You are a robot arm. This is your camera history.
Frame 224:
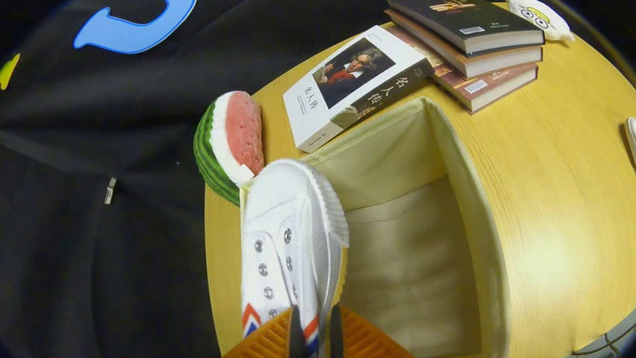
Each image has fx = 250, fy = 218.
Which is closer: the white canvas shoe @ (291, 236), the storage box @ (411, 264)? The white canvas shoe
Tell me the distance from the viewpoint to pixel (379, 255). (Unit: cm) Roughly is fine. ~30 cm
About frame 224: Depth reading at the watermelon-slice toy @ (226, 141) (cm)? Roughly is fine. ~43 cm
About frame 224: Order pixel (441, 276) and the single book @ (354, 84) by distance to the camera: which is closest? Pixel (441, 276)
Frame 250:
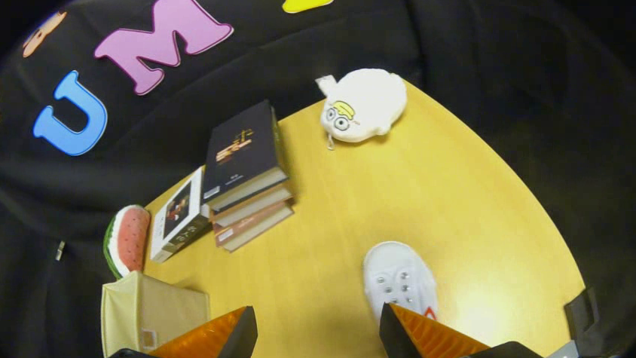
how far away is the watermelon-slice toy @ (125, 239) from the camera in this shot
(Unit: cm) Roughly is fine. ~56 cm
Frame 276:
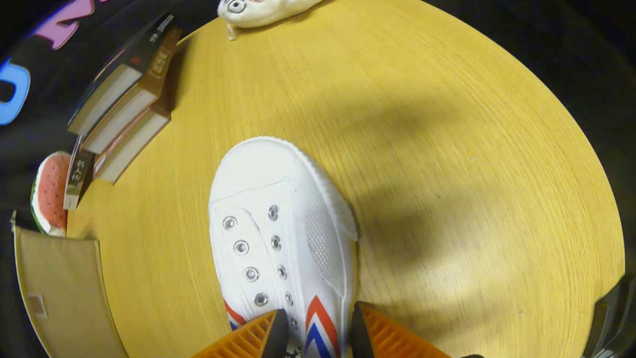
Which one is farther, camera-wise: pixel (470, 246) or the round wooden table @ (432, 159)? The round wooden table @ (432, 159)
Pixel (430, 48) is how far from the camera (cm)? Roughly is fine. ~19 cm
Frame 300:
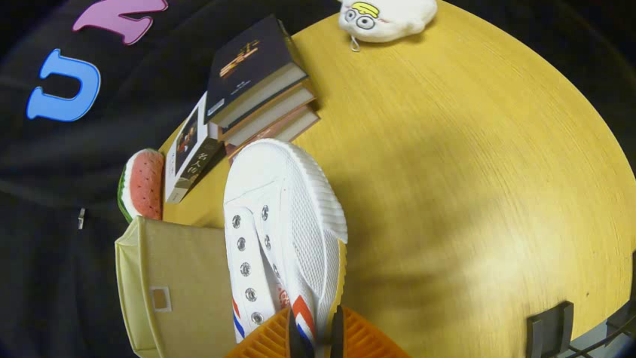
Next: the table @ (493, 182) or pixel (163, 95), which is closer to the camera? The table @ (493, 182)
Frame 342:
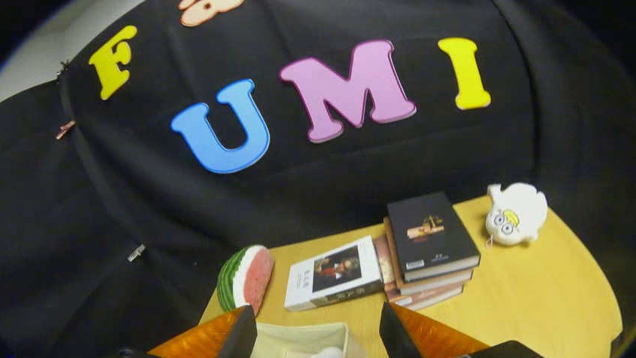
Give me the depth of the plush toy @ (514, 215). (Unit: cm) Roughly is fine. ~48 cm
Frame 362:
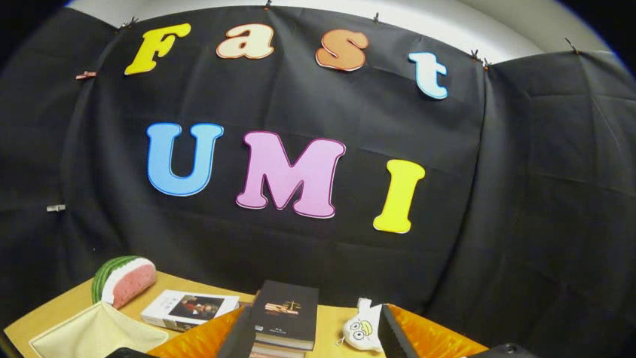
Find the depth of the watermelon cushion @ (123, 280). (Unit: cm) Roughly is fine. ~50 cm
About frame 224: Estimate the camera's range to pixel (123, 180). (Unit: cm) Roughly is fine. ~76 cm
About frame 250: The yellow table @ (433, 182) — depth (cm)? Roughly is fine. ~38 cm
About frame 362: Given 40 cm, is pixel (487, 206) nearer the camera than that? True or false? False
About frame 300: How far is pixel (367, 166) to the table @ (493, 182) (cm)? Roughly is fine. ~16 cm
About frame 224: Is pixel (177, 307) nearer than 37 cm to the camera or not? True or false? False
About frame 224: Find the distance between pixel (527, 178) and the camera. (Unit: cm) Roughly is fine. ~23 cm
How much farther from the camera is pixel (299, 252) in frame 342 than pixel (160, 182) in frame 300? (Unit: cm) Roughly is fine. 16 cm
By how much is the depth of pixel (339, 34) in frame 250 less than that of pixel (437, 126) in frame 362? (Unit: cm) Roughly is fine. 27 cm
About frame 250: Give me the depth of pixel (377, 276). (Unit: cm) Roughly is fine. ~27 cm
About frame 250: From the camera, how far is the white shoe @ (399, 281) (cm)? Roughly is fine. ~26 cm
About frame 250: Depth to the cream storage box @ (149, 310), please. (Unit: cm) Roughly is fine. ~27 cm
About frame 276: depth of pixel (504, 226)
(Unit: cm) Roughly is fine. ~13 cm
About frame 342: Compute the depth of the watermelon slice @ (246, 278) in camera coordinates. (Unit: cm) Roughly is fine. ~61 cm
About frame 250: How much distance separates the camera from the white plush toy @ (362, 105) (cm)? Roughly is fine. ~45 cm
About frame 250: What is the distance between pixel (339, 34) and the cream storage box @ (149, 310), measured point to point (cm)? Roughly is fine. ~92 cm
